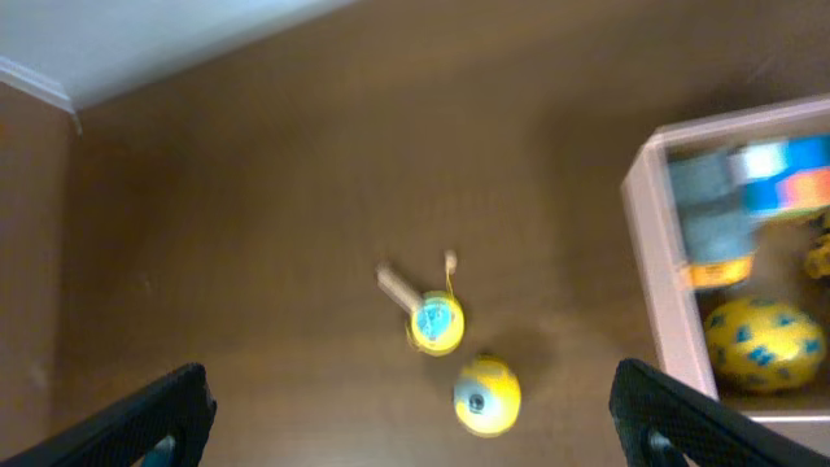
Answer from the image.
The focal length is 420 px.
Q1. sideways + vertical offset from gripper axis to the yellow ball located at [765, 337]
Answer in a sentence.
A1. The sideways and vertical offset from the gripper's axis to the yellow ball located at [765, 337] is 23.6 cm to the right and 11.4 cm down.

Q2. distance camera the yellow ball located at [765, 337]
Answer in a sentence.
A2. The distance between the lens and the yellow ball located at [765, 337] is 28.1 cm.

